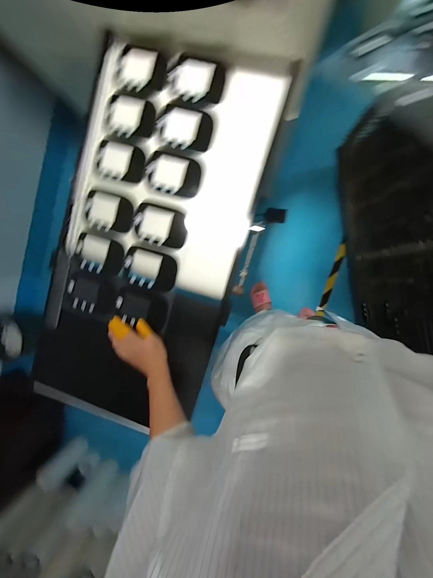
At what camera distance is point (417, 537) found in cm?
11.6

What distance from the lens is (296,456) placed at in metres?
0.168

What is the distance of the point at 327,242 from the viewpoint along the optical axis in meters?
1.205

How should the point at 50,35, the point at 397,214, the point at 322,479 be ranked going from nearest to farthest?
the point at 322,479
the point at 50,35
the point at 397,214

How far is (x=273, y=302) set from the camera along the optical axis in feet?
4.187

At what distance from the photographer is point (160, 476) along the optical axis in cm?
21.3

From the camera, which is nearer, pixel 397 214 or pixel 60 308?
pixel 60 308

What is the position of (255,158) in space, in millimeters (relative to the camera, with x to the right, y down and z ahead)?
(84, -277, 481)

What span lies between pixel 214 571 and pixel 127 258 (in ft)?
1.691

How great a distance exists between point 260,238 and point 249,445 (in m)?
1.107

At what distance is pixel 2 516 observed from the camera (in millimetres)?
1442

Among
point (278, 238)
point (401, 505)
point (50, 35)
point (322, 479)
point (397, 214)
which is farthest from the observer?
point (278, 238)

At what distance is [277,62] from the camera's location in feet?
1.526

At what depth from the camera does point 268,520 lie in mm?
146

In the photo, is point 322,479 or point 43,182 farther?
point 43,182

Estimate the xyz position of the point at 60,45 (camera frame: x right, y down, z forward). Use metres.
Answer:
(-0.403, -0.627, 0.582)

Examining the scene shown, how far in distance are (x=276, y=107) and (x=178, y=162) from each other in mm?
233

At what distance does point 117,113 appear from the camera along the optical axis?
1.734 feet

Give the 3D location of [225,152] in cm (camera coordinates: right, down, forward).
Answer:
(1.9, -30.0, 49.8)

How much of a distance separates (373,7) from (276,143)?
1.177m

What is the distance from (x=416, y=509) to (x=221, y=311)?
0.416 metres

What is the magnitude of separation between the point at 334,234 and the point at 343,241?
2.90 inches

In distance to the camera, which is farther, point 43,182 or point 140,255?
point 43,182
